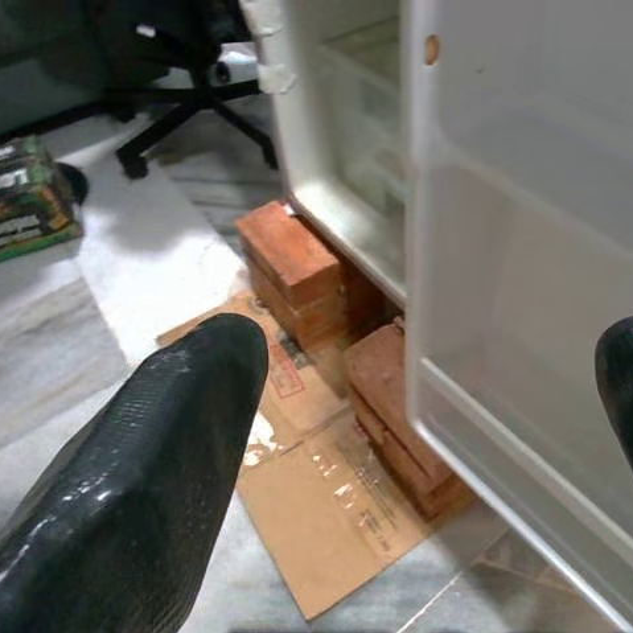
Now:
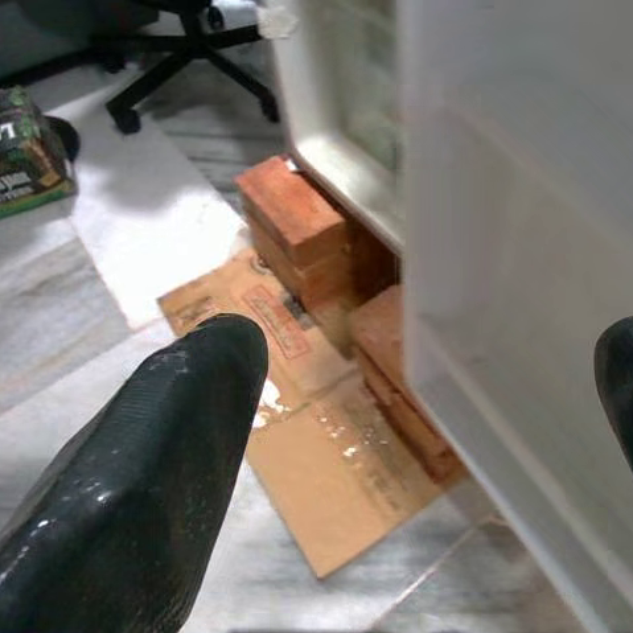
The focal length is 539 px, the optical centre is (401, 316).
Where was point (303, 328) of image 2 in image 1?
[297, 367]
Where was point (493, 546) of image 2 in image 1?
[484, 587]
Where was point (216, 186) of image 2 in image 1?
[217, 230]
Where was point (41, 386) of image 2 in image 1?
[38, 423]
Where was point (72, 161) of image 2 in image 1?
[80, 205]
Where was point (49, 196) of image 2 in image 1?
[56, 238]
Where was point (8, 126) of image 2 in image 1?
[21, 172]
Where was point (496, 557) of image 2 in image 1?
[486, 598]
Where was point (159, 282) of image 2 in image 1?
[157, 320]
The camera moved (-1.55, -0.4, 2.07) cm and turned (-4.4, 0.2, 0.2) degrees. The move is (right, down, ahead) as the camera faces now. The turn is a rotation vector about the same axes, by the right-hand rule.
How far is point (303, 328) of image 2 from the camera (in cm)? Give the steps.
In image 1: (297, 367)
Lens distortion: small
With the camera's turn undone = (297, 367) rotated by (4.4, -0.2, -0.2) degrees = (296, 326)
Disparity in x = 296 − 303 = -7 px, too small to triangulate
Depth ≈ 95.1 cm
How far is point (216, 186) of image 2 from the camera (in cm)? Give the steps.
In image 1: (217, 230)
Lens distortion: small
With the camera's turn undone = (217, 230) rotated by (4.4, -0.2, -0.2) degrees = (212, 187)
Disparity in x = 212 − 216 = -4 px, too small to triangulate
Depth ≈ 117.3 cm
